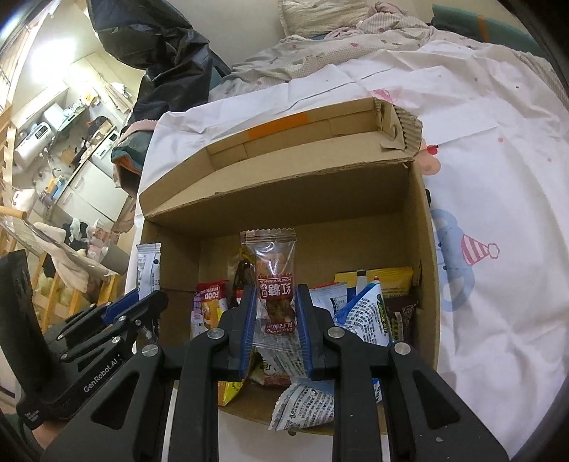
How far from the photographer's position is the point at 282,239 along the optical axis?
124mm

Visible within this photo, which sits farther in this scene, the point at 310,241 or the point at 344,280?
the point at 310,241

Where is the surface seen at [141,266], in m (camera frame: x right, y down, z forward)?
(-0.119, 0.027, 0.167)

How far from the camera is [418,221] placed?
0.414 feet

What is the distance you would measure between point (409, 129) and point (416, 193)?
52 millimetres

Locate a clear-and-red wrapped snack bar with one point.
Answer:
(272, 270)

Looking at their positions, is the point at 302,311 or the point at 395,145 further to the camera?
the point at 395,145

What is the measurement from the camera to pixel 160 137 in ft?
1.599

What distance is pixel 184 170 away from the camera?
0.993ft

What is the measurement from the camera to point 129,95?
210.8cm

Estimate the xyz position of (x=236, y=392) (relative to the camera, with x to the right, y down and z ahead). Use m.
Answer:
(-0.033, 0.131, 0.147)

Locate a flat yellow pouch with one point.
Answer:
(384, 281)

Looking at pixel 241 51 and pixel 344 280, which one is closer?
pixel 344 280

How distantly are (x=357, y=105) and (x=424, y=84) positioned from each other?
264 mm

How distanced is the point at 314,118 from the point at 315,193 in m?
0.168

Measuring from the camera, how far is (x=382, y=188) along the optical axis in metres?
0.157

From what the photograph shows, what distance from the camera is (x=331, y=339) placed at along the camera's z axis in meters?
0.071

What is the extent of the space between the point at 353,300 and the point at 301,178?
92 mm

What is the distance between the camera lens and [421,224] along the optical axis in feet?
0.395
